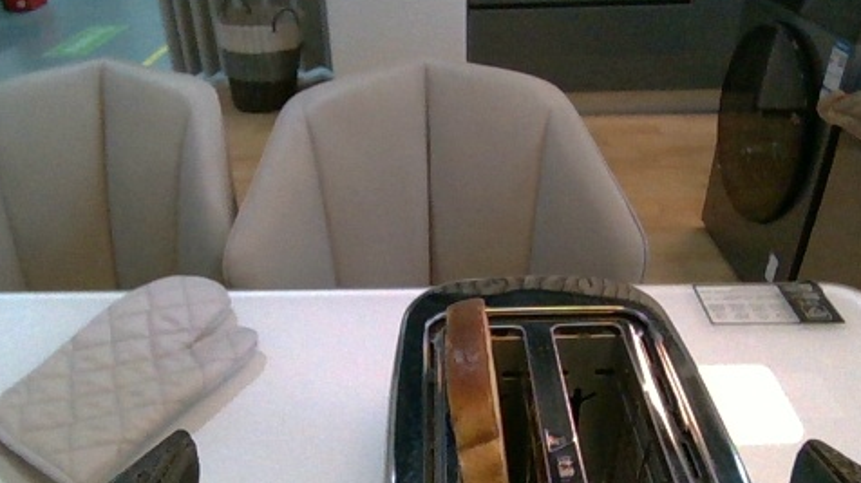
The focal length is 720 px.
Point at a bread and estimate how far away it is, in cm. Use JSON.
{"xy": [476, 418], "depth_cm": 29.8}
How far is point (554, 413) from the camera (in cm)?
33.9
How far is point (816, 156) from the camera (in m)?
1.686
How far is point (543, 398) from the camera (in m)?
0.348
